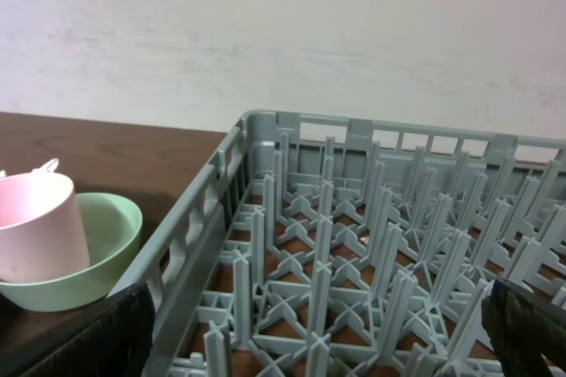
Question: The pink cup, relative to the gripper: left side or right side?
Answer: left

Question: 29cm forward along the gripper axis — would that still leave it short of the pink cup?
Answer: Nope

